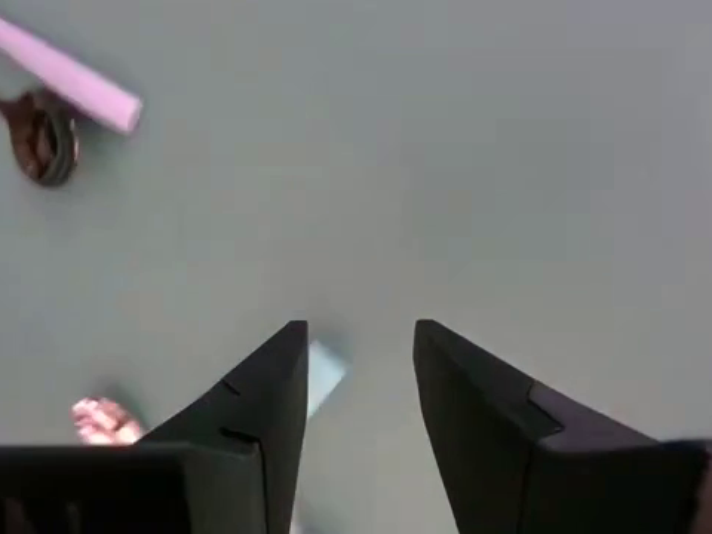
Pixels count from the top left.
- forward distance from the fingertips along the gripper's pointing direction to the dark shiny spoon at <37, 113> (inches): 4.2
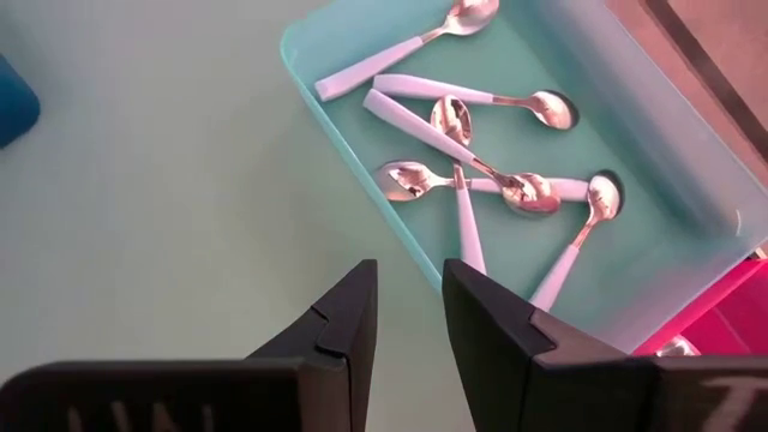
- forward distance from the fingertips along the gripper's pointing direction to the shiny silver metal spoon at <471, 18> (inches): 9.0
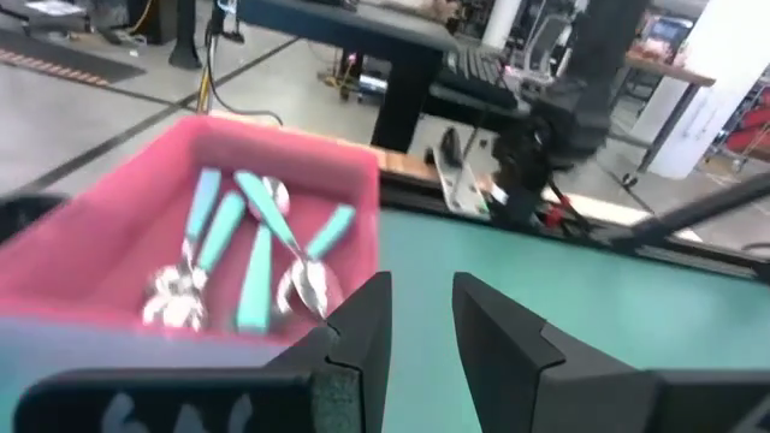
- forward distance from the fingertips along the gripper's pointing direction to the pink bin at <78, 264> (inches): 4.4
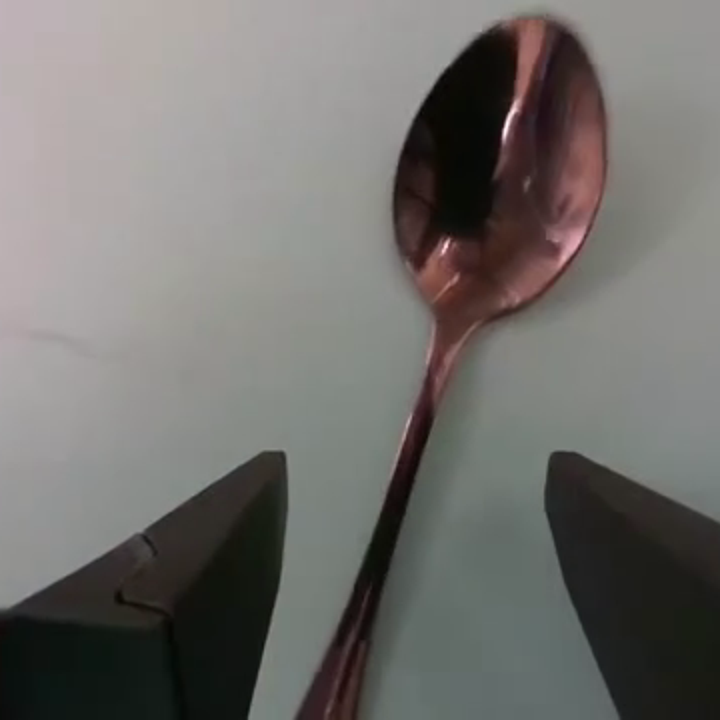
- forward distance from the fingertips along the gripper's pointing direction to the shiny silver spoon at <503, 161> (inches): 1.2
